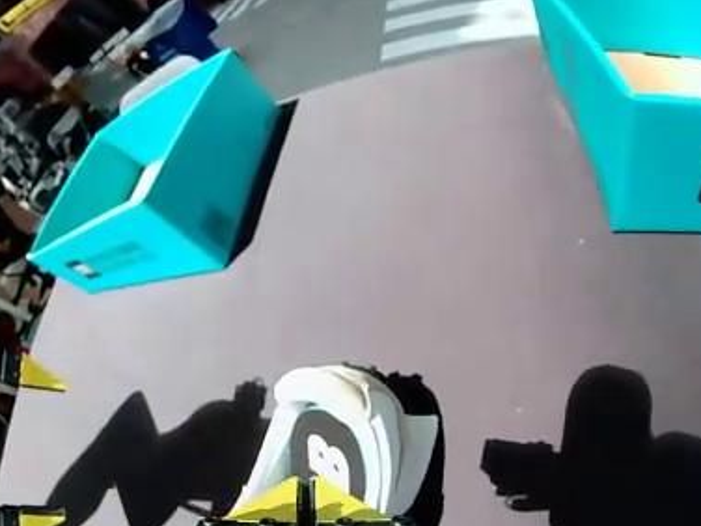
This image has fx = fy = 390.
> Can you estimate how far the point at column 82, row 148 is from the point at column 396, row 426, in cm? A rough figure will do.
Approximately 388 centimetres.
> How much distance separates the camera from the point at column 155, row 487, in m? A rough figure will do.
Approximately 0.33 metres.
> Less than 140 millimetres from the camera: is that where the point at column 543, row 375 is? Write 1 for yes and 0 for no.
0
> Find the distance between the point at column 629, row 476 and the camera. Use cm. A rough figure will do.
Approximately 19 centimetres.
